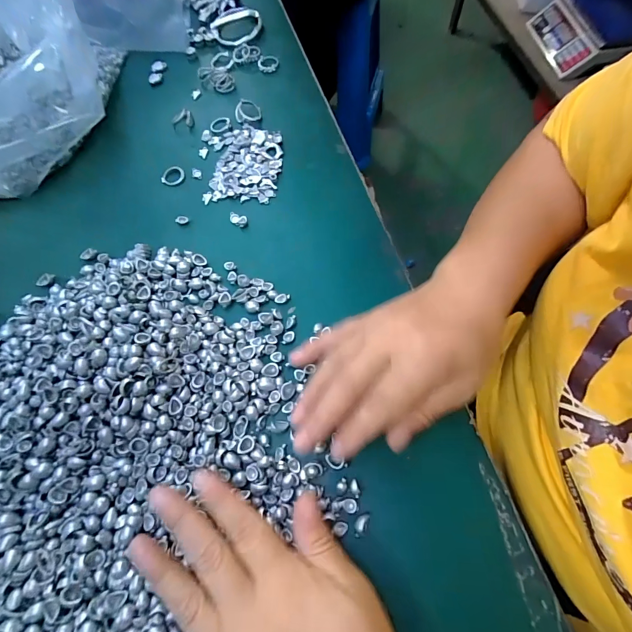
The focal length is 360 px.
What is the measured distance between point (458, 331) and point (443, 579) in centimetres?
15.6

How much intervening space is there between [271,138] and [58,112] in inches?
8.11

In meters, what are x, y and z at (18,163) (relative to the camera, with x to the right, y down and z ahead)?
(-0.278, -0.143, 0.320)

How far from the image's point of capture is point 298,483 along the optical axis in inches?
9.25

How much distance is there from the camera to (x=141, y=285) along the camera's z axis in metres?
0.28

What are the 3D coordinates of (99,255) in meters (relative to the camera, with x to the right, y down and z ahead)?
(-0.189, -0.053, 0.305)

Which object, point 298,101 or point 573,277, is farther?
point 298,101

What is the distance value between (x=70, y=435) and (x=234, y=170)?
0.843 ft

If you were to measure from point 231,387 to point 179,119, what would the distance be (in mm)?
288

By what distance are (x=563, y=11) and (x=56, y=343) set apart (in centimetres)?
142.7

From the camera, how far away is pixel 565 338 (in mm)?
213

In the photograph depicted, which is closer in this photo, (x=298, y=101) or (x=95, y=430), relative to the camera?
(x=95, y=430)

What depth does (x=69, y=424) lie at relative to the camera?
242 mm

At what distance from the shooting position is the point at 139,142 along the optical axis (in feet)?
1.15

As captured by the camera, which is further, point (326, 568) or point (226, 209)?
point (226, 209)

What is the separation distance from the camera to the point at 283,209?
323 millimetres

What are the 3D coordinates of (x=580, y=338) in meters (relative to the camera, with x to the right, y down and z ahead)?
(0.147, 0.012, 0.206)

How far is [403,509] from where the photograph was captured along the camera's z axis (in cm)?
23.6

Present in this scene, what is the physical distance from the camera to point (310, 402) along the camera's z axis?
0.22 m

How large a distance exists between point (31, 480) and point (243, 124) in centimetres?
34.5

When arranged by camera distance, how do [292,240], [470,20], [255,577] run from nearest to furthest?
[255,577]
[292,240]
[470,20]

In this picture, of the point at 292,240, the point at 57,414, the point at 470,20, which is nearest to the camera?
the point at 57,414

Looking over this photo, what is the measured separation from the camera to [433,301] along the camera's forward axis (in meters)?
0.23
